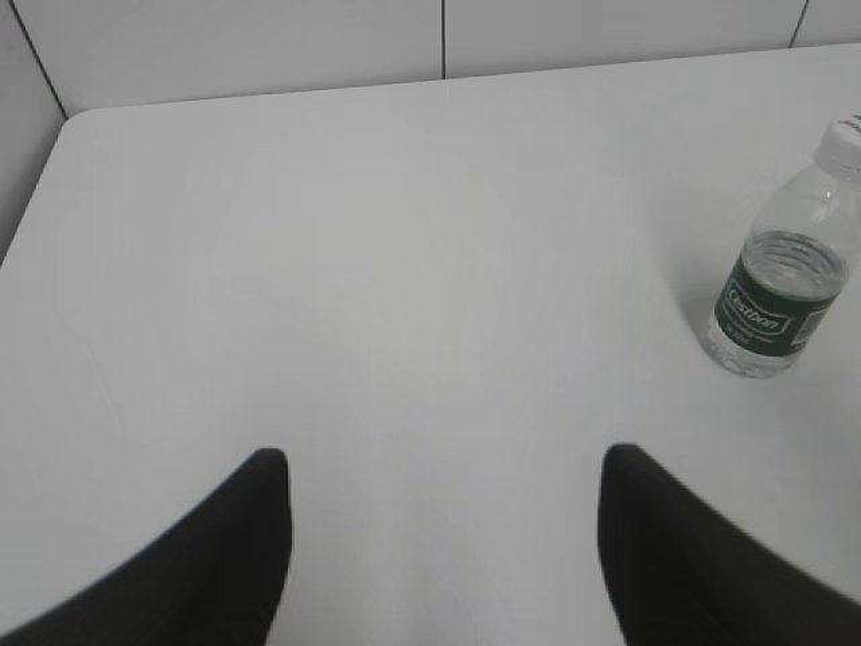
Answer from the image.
pre-approach end effector alignment for the cap seen at (838, 155): 21.2 centimeters to the right, 2.1 centimeters up
the bottle seen at (802, 245) offset left or right of the jaws: 20.4 centimeters to the right
